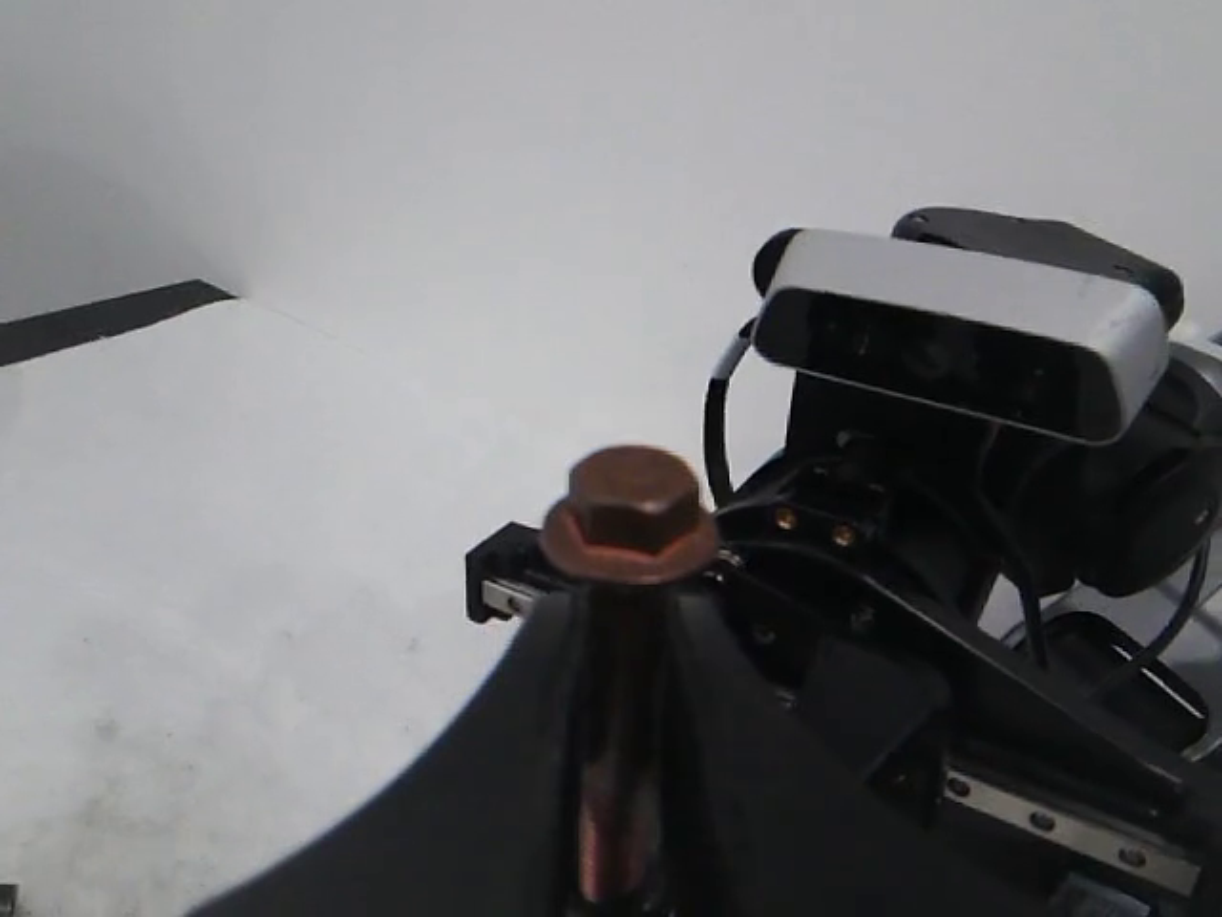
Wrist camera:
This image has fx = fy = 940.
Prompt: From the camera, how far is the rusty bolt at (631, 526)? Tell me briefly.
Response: Along the camera's viewing axis, the rusty bolt at (631, 526) is 9.8 cm out.

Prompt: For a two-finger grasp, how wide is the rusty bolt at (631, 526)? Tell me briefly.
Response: The rusty bolt at (631, 526) is roughly 1.8 cm across.

